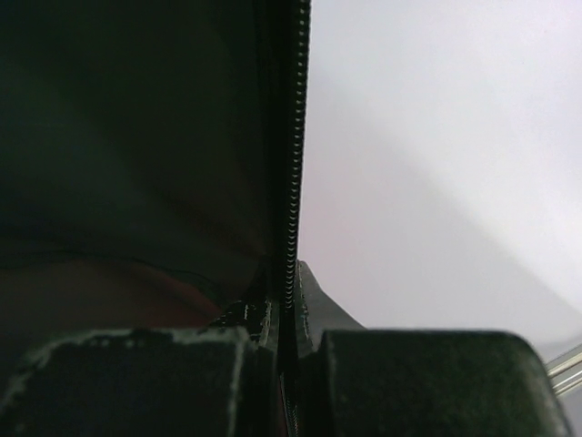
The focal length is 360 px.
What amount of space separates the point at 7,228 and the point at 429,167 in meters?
0.350

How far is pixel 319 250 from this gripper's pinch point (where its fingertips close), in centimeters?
17.3

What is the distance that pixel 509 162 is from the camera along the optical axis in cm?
35.9

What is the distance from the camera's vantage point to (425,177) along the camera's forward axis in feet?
1.100

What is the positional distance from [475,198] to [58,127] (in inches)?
14.46

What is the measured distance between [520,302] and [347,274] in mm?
237

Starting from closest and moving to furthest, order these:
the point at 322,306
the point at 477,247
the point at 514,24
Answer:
the point at 322,306 < the point at 514,24 < the point at 477,247

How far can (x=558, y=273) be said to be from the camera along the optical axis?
0.423 metres

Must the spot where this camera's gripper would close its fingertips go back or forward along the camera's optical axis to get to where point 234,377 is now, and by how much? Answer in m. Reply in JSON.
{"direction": "back", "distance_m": 0.115}

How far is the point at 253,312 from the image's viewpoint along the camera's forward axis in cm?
9.0

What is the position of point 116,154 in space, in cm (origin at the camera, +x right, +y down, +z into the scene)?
(-13.1, -5.0, 26.1)

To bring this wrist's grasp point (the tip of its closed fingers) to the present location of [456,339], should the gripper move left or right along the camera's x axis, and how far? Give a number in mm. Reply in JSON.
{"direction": "right", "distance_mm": 17}

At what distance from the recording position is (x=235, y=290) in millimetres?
310

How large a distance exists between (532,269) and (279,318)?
425mm

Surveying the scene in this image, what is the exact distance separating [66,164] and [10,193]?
0.140 ft

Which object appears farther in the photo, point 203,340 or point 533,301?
point 533,301

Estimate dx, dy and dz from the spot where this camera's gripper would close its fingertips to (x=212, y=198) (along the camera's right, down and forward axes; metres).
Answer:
(-0.064, -0.038, 0.138)

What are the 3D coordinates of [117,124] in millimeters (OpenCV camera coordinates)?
(-127, -70, 254)

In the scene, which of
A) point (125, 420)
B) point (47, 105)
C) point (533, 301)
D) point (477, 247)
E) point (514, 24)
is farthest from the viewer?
point (533, 301)

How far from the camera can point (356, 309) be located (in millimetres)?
348

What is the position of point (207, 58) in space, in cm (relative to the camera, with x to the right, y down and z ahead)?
(-6.0, -11.4, 24.6)

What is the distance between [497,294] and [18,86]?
1.568 feet

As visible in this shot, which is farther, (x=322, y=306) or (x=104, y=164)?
(x=104, y=164)

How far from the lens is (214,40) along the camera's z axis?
0.790 feet

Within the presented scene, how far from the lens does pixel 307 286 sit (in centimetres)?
11.1

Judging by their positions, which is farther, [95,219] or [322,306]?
[95,219]

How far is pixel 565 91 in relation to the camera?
0.353 metres
